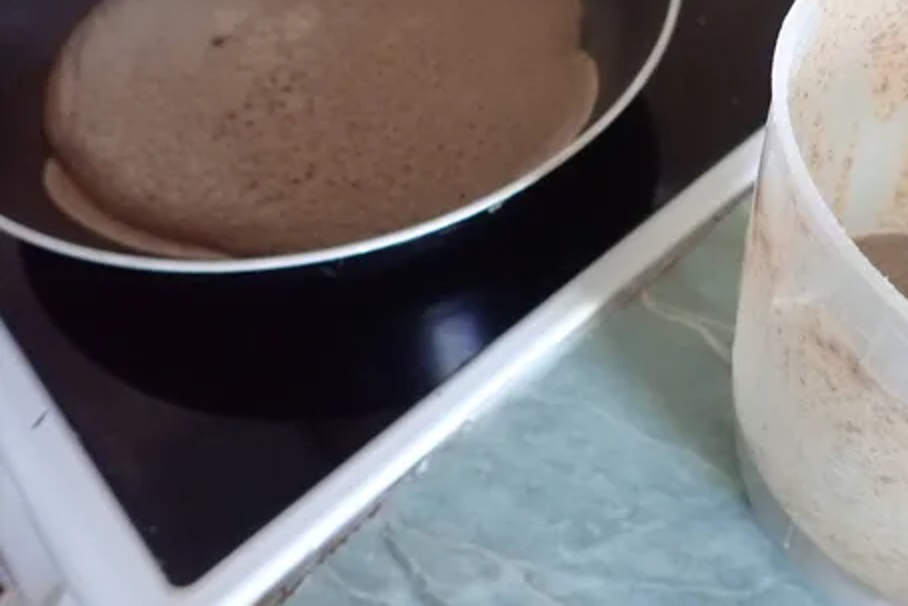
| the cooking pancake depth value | 66.3 cm |
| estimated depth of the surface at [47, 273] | 58.6 cm |
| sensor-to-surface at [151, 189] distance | 62.0 cm |
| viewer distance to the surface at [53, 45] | 68.3 cm |
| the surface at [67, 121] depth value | 64.4 cm |
